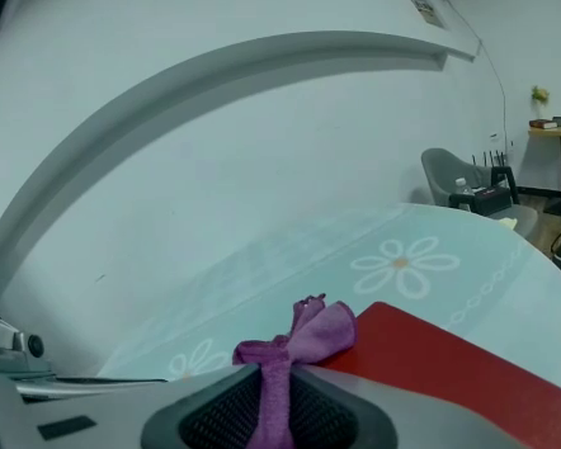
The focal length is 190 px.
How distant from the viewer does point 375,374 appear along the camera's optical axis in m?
0.097

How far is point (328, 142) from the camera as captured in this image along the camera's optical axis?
0.875m

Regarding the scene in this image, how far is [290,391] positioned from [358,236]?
14.07 inches

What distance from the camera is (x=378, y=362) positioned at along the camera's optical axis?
10.2cm

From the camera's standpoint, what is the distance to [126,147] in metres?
0.642

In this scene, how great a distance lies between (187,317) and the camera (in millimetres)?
405

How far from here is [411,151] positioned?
1.031 m

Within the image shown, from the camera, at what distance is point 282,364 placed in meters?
0.086

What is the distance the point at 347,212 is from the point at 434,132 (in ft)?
3.784

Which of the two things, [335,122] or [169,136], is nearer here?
[169,136]

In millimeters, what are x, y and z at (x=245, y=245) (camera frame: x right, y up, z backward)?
(-148, -86, -802)

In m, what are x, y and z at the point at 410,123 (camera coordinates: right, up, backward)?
(0.769, 0.640, -1.018)

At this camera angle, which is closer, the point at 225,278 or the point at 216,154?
the point at 225,278

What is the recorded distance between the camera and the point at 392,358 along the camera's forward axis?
0.093 metres

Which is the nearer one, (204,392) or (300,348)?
(204,392)

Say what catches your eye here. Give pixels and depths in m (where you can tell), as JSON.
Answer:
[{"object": "cloth", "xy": [281, 384], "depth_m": 0.078}, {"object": "book", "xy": [481, 384]}]

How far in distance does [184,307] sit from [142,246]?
38.5 cm

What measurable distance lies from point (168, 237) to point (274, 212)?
45.2 cm
